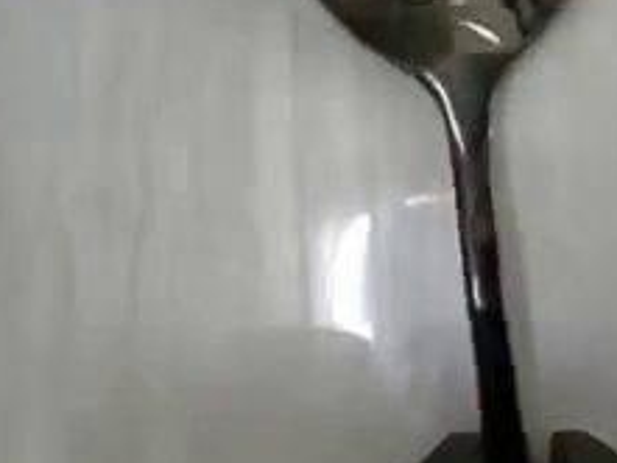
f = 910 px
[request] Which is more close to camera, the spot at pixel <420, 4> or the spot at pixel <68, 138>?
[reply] The spot at pixel <420, 4>.
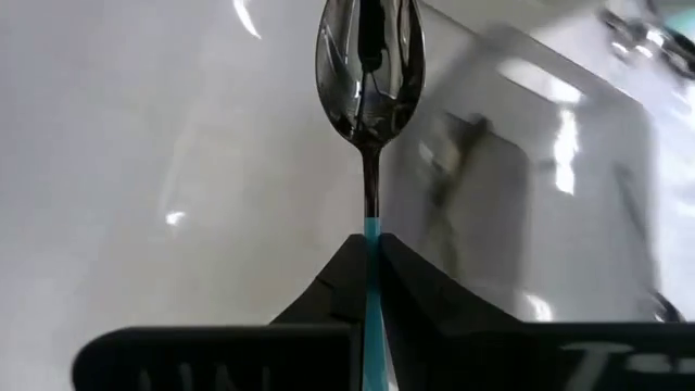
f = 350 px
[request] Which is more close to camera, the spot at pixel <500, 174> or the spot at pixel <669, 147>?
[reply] The spot at pixel <500, 174>.
